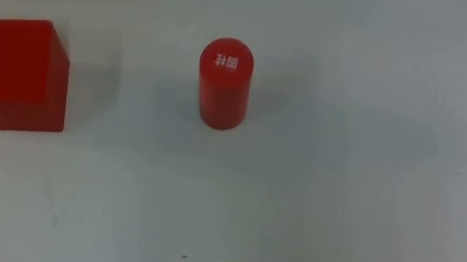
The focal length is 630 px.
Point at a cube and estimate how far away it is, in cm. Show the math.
Position in the image: (15, 73)
Edges: (12, 129), (15, 19)
Size in pixels = √((15 - 12)² + (129 - 19)²) = 110 px
Real size ≈ 6.4 cm
Depth = focal length × real size / size in pixels = 630 × 6.4 / 110 = 36.7 cm
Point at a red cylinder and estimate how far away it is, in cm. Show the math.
Position in the image: (227, 59)
Edges: (199, 83), (250, 83)
Size in pixels = 250 - 199 = 51 px
Real size ≈ 2.8 cm
Depth = focal length × real size / size in pixels = 630 × 2.8 / 51 = 34.6 cm
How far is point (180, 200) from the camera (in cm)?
38.0
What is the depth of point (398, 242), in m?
0.37
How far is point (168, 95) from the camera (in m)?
0.40
